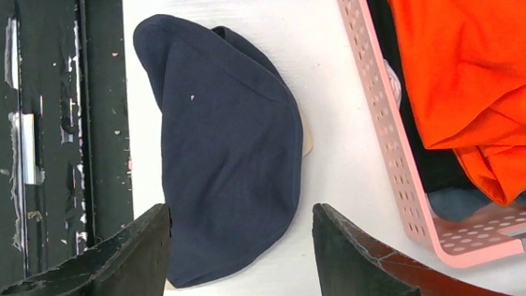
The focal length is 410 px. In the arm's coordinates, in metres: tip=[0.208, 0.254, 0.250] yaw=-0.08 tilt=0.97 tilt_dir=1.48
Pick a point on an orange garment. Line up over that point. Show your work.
Orange garment: at (518, 13)
Where the gripper would land: (242, 205)
Offset right in the image ≈ 0.203 m
Offset up in the image ≈ 0.139 m
Image right, in the arm's axes = (cos(yaw), sin(yaw)) = (cos(-0.08), sin(-0.08)) = (0.997, -0.080)
Image up, in the arm's axes = (-sin(yaw), cos(yaw)) = (0.080, 0.997)
Move = offset right × image right + offset up × image up = 0.203 × (0.997, -0.080) + 0.139 × (0.080, 0.997) = (0.214, 0.122) m
Target = tip + move = (0.208, 0.254) + (0.214, 0.122) = (0.422, 0.376) m
Distance to move = √(0.214² + 0.122²) = 0.246 m
Already lined up (within 0.02 m)? 0.246 ≥ 0.02, so no
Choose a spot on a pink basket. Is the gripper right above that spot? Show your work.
Pink basket: at (513, 229)
Where the gripper would land: (242, 205)
Offset right in the image ≈ 0.219 m
Offset up in the image ≈ -0.022 m
Image right, in the arm's axes = (cos(yaw), sin(yaw)) = (cos(-0.08), sin(-0.08)) = (0.997, -0.080)
Image up, in the arm's axes = (-sin(yaw), cos(yaw)) = (0.080, 0.997)
Move = offset right × image right + offset up × image up = 0.219 × (0.997, -0.080) + (-0.022) × (0.080, 0.997) = (0.217, -0.039) m
Target = tip + move = (0.208, 0.254) + (0.217, -0.039) = (0.425, 0.215) m
Distance to move = √(0.217² + (-0.039)²) = 0.220 m
Lined up (within 0.02 m)? 0.220 ≥ 0.02, so no
